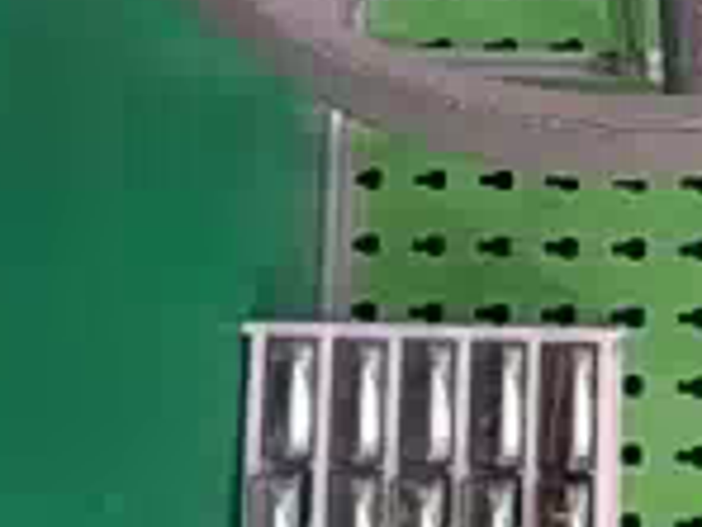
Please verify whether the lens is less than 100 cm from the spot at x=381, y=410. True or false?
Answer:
True
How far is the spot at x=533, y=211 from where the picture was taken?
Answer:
The depth at the spot at x=533, y=211 is 75.3 cm.
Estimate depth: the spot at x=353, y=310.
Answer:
The distance from the camera to the spot at x=353, y=310 is 78.9 cm.
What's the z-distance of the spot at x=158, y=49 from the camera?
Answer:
Relative to the camera, the spot at x=158, y=49 sits at a depth of 55.7 cm.
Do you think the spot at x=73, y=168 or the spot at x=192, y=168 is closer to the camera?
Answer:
The nearer to the camera, of the spot at x=73, y=168 and the spot at x=192, y=168, is the spot at x=73, y=168.
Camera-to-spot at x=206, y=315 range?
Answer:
The spot at x=206, y=315 appears at a camera distance of 61.2 cm.
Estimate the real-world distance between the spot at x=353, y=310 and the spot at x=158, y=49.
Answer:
Going straight from the spot at x=353, y=310 to the spot at x=158, y=49 covers 29.1 cm.
